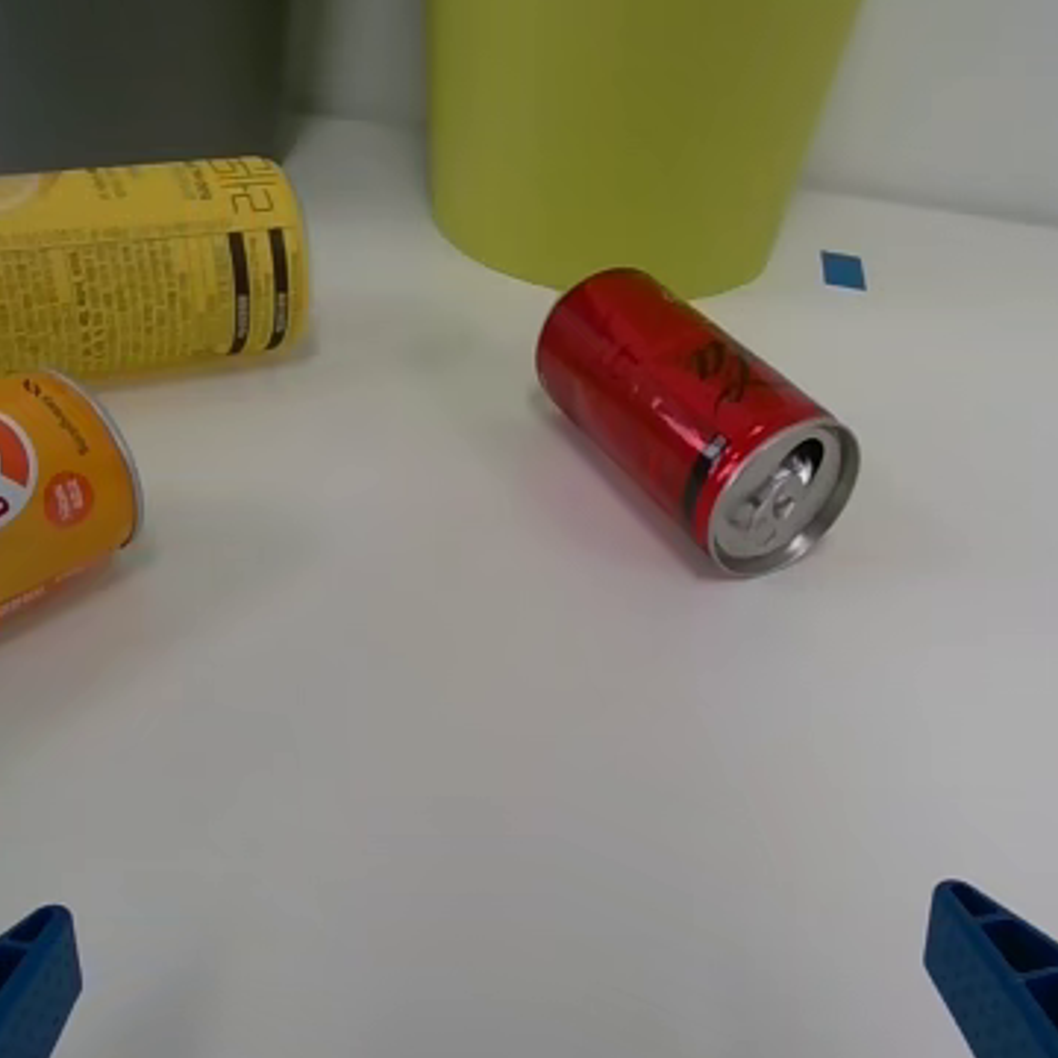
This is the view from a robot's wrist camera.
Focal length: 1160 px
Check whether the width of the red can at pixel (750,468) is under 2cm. no
